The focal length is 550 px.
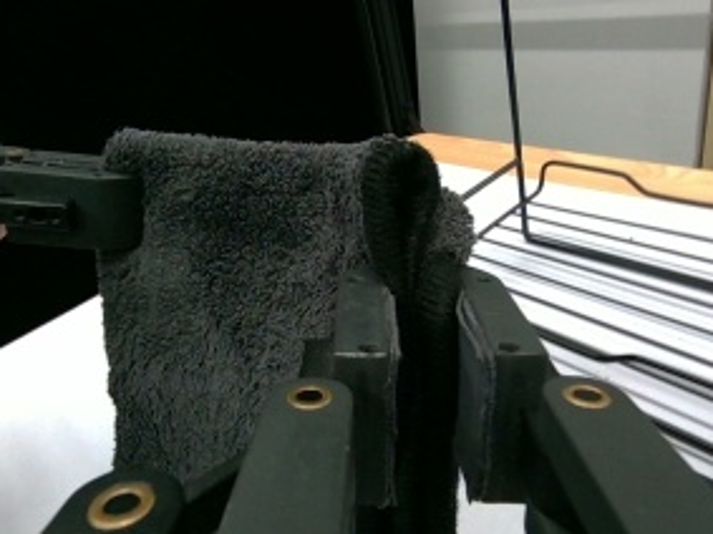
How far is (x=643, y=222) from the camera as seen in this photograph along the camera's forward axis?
37.4 cm

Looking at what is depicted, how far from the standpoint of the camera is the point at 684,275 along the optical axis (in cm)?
32.0

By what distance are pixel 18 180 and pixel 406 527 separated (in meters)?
0.148

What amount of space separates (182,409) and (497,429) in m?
0.123

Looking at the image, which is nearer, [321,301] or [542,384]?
[542,384]

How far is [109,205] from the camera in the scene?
6.53 inches

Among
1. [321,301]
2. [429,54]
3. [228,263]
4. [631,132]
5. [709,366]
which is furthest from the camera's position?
[429,54]

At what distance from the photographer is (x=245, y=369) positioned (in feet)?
0.513

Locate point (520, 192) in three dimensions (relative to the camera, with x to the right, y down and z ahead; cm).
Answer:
(11.0, -5.0, 36.6)

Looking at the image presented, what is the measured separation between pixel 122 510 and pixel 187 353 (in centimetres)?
11.6

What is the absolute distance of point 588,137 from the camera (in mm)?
1516

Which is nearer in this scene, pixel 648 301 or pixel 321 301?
pixel 321 301

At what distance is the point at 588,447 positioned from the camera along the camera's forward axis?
0.192ft

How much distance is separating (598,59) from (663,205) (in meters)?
1.177

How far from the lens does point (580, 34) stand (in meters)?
1.383

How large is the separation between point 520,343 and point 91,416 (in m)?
0.335

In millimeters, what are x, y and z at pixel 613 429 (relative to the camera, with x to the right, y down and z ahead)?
(29, 19, 62)

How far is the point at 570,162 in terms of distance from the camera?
50.1 cm

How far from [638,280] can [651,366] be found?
0.240ft

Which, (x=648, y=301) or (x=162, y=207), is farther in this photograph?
(x=648, y=301)

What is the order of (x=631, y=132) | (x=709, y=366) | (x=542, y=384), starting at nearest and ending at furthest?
1. (x=542, y=384)
2. (x=709, y=366)
3. (x=631, y=132)

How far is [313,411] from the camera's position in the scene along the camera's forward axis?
0.064 metres

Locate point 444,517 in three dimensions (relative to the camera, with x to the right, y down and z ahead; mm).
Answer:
(14, 40, 87)
